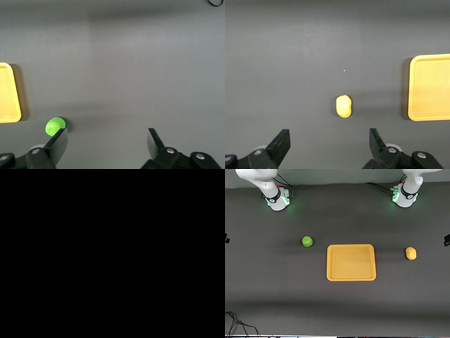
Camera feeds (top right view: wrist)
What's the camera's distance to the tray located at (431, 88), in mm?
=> 552 mm.
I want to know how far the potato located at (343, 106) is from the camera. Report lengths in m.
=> 0.543 m.
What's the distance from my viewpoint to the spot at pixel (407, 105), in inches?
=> 22.6 in.
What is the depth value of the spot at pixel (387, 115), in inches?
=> 23.1 in.
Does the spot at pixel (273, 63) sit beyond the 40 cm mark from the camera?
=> Yes.
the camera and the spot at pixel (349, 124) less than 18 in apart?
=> No.
